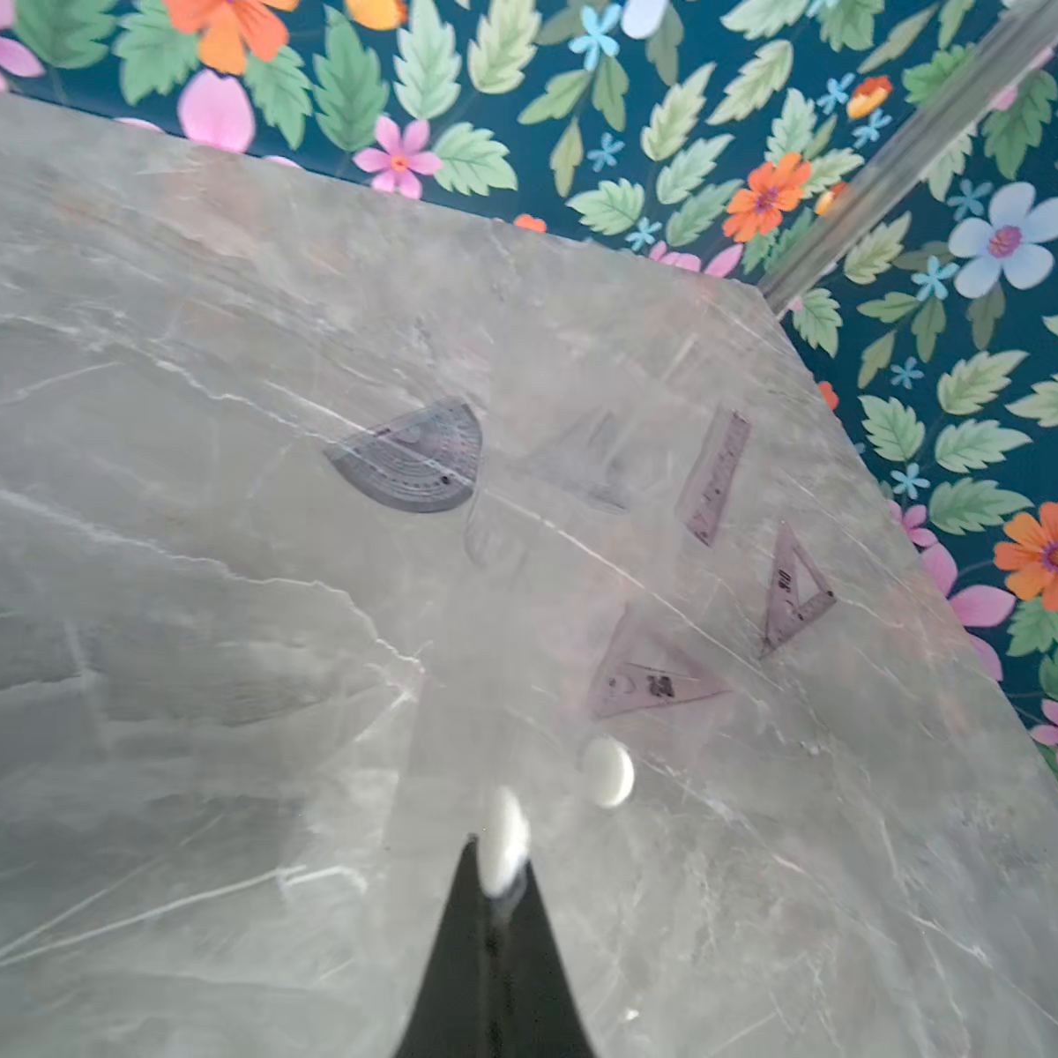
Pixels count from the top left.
Does the grey protractor near [411, 460] fit in 4.3 centimetres of space side to side? no
